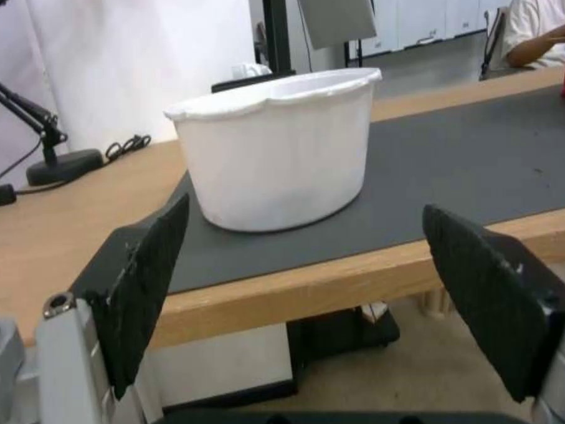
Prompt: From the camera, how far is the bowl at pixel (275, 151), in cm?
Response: 27.4 cm

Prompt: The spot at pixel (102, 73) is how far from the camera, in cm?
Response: 80.1 cm

